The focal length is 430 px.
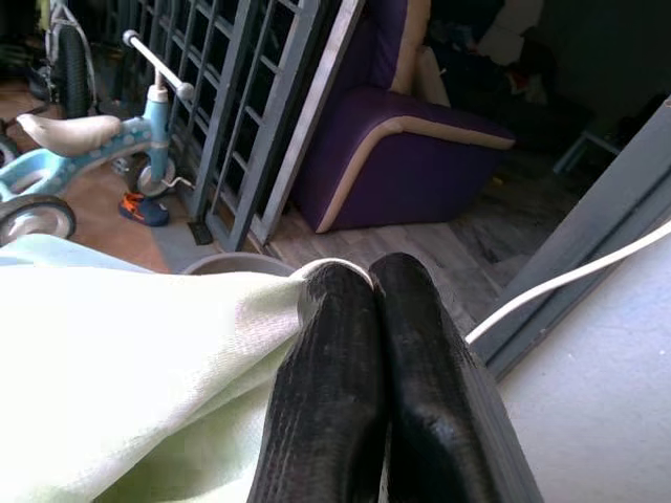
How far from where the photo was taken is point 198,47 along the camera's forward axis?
125.1 cm

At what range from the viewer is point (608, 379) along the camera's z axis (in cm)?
56.6

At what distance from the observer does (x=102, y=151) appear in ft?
3.559

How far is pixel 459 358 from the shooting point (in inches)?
2.45

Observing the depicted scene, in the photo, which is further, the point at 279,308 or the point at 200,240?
the point at 200,240

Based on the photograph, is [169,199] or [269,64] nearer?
[269,64]

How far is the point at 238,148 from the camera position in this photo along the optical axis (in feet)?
3.910

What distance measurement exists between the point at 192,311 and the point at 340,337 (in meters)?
0.038

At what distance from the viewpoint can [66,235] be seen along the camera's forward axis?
3.323 ft

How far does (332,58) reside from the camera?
102.7cm

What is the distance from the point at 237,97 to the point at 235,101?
12 millimetres

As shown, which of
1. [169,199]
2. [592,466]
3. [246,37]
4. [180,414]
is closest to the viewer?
[180,414]

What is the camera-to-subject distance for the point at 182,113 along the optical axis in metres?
1.299

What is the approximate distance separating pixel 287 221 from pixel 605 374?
107.3 cm

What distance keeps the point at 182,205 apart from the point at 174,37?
0.520m

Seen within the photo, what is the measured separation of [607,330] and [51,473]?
63.5 cm

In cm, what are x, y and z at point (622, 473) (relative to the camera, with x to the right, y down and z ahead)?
(38.5, 30.0, 56.9)

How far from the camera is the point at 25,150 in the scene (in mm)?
1259

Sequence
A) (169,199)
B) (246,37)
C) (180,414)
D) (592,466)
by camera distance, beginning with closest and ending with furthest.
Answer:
(180,414), (592,466), (246,37), (169,199)

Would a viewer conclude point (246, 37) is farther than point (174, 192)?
No

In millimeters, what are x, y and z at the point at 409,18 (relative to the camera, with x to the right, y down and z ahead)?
(221, -681, 1250)

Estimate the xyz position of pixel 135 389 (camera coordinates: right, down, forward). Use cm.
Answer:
(-3.9, 2.7, 8.2)

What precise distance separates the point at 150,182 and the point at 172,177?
0.073 metres
